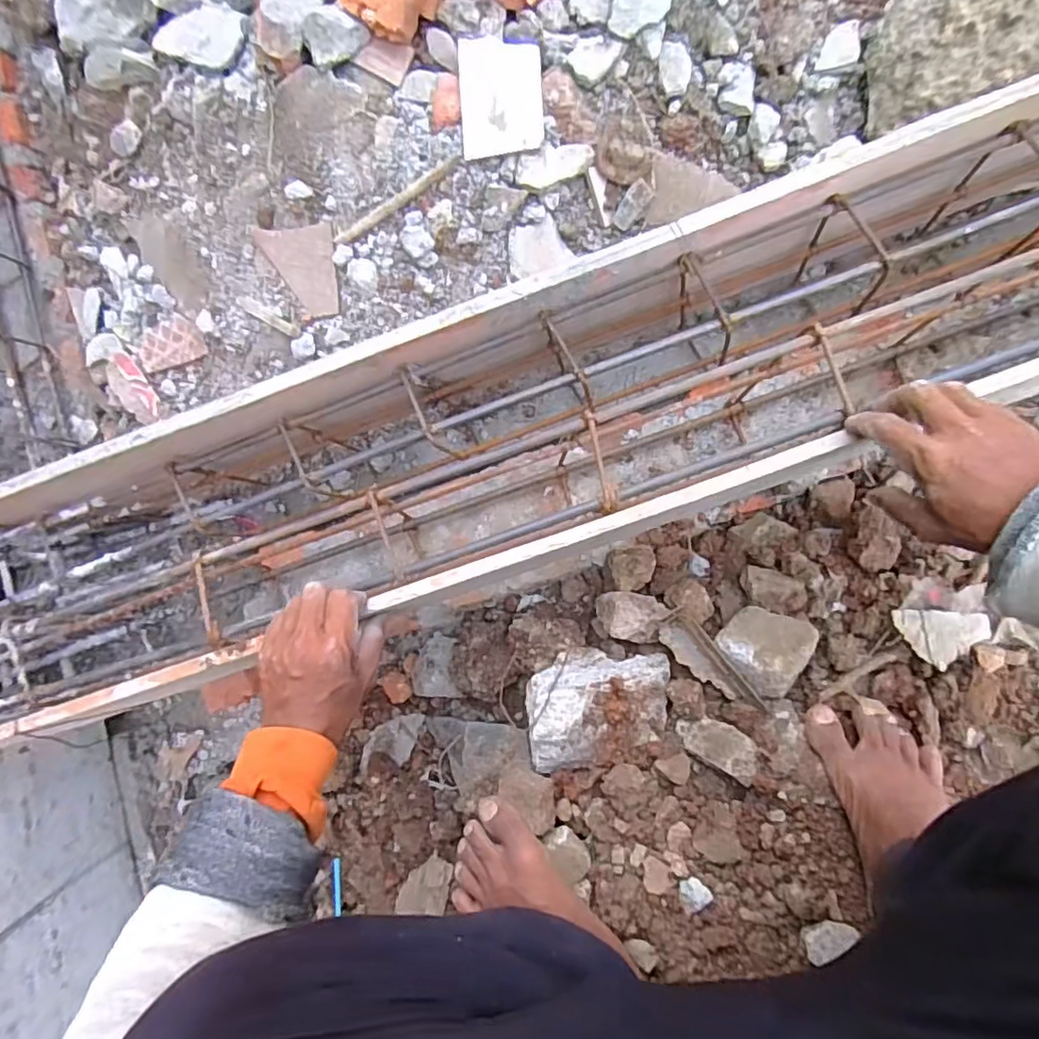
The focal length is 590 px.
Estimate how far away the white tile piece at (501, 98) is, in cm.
69.7
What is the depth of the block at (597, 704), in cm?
58.7
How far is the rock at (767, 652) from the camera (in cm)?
58.8
